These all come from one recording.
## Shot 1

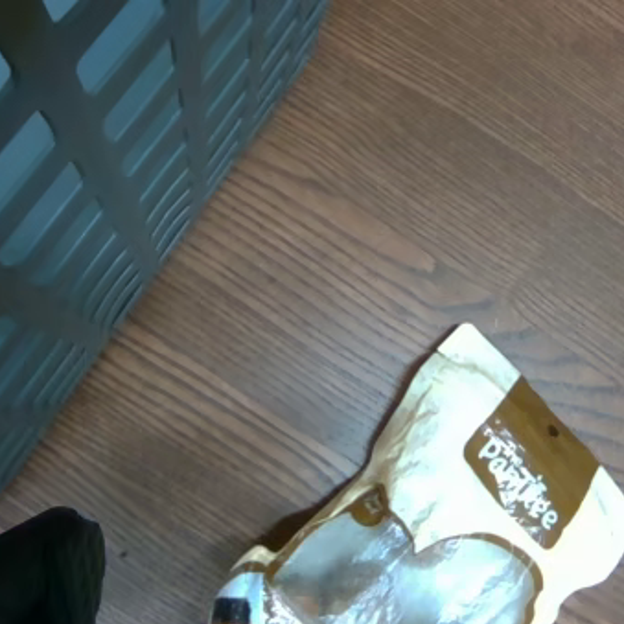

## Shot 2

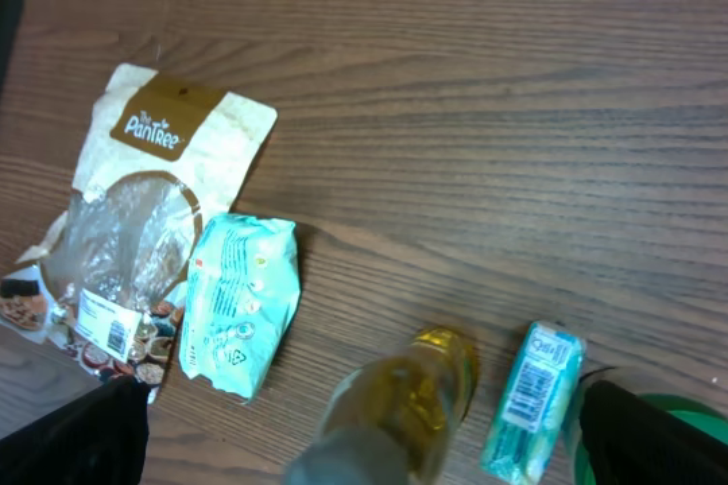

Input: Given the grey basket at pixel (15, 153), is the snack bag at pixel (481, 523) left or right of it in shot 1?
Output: right
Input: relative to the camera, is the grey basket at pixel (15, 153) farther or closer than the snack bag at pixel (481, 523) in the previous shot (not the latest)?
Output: closer
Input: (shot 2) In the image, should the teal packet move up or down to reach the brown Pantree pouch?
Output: up
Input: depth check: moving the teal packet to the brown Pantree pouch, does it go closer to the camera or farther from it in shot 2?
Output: farther
